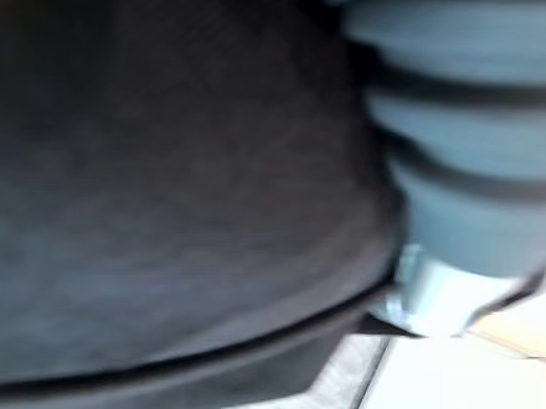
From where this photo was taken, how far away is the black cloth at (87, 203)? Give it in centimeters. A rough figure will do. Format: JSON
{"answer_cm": 5}
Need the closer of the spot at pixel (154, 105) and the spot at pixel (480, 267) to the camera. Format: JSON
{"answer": "spot at pixel (154, 105)"}
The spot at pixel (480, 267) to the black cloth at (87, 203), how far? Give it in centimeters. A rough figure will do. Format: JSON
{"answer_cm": 8}
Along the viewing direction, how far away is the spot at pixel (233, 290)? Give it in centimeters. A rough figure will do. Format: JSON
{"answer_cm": 7}
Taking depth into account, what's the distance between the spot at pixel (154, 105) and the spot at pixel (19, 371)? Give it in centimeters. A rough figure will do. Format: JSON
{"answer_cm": 5}
